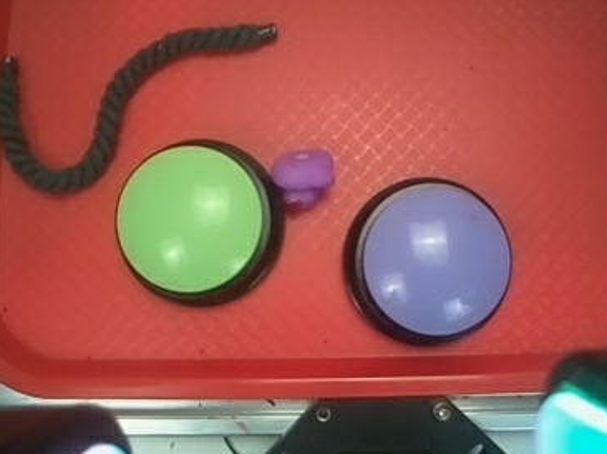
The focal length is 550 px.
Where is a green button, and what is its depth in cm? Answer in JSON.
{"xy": [188, 221], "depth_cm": 26.1}
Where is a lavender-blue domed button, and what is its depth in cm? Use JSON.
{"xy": [428, 257], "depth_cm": 26.9}
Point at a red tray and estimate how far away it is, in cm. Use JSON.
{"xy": [500, 4], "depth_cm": 31.1}
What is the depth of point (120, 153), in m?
0.295
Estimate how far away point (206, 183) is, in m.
0.263
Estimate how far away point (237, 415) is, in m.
0.288
